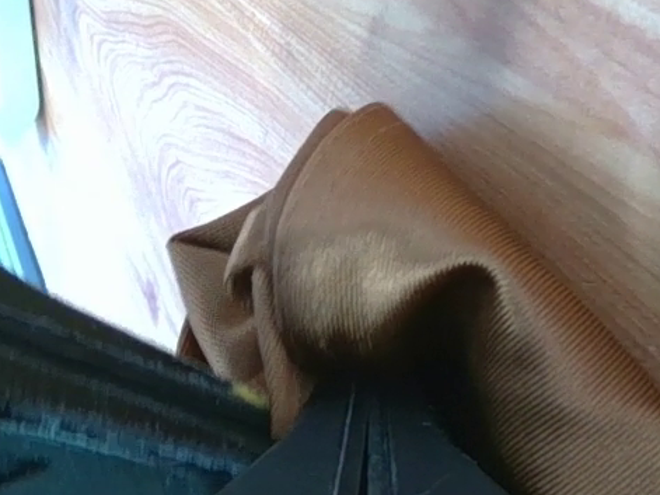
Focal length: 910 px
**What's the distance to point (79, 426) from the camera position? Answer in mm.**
100

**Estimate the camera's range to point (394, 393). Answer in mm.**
126

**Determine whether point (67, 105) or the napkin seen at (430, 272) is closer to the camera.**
napkin seen at (430, 272)

